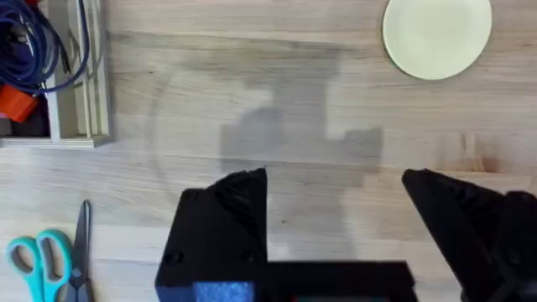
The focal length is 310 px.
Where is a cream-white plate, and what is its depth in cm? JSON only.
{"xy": [435, 29], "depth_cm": 33.4}
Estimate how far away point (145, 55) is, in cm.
34.7
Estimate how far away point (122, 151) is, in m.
0.367
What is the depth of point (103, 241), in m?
0.388
